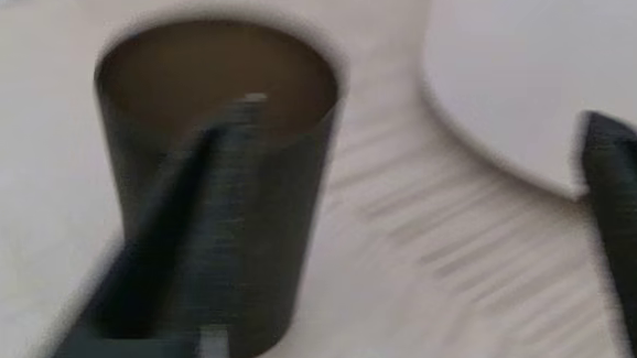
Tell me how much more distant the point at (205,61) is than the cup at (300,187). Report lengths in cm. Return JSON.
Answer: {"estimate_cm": 3.9}
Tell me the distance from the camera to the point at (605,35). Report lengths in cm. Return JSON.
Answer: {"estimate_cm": 31.2}
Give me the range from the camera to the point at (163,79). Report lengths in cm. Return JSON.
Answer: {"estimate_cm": 27.4}
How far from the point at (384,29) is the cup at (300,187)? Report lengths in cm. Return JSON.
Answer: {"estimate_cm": 30.7}
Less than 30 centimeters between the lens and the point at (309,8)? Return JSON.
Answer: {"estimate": false}
